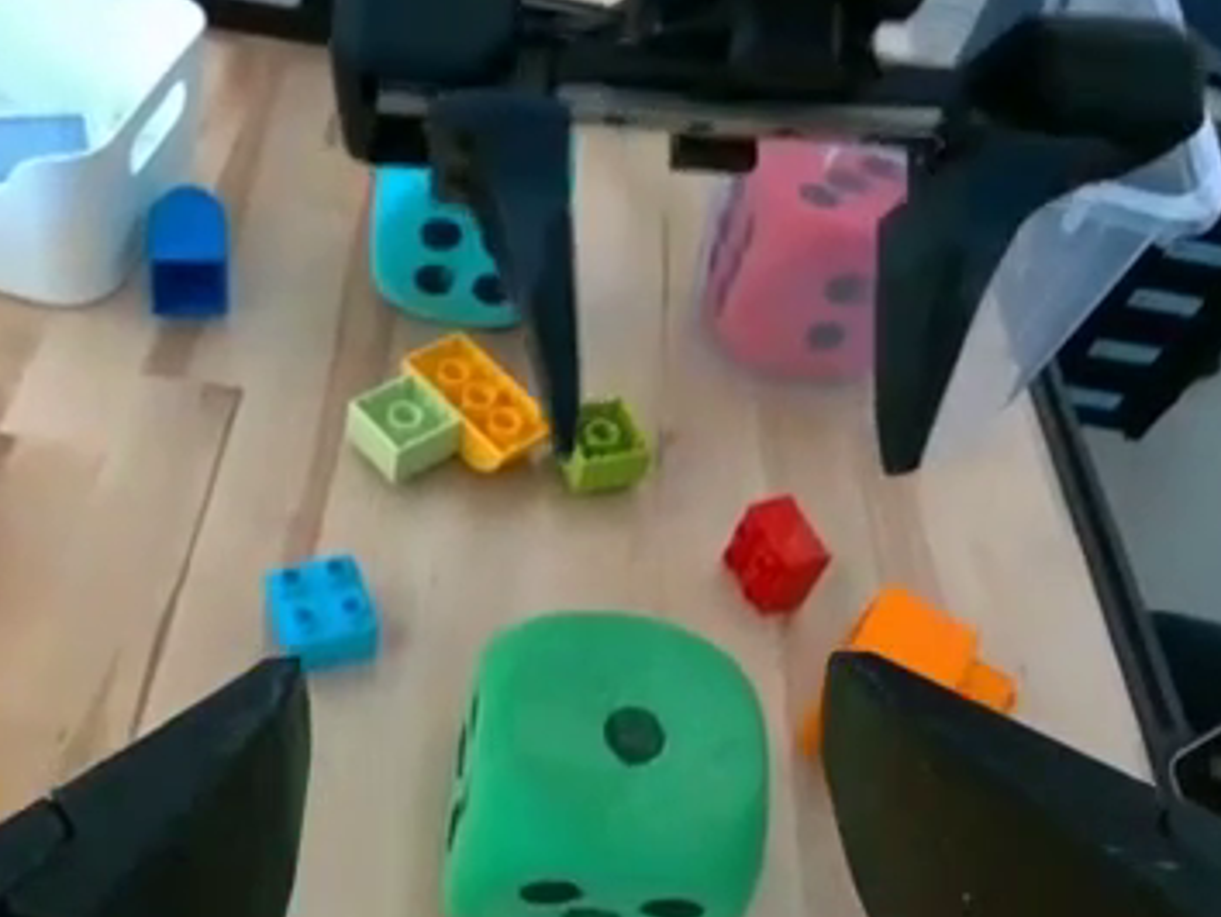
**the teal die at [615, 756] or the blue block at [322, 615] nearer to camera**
That would be the teal die.

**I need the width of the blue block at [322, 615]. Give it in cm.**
About 3.6 cm across.

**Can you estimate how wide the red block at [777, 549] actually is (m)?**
That'd be about 0.033 m.

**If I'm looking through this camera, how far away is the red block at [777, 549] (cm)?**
Close to 41.3 cm.

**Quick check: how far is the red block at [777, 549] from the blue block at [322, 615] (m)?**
About 0.168 m apart.

